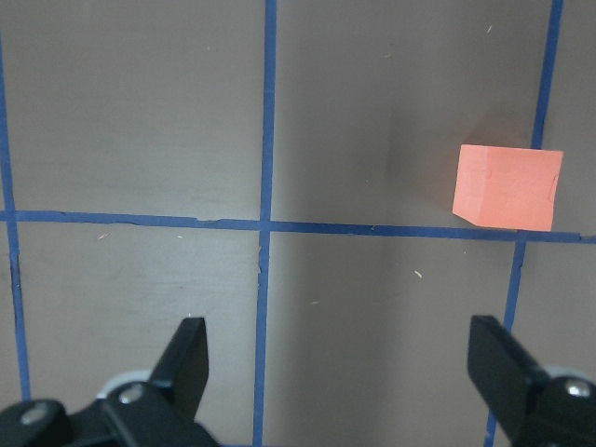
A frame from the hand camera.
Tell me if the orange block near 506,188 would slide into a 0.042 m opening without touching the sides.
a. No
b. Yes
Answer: a.
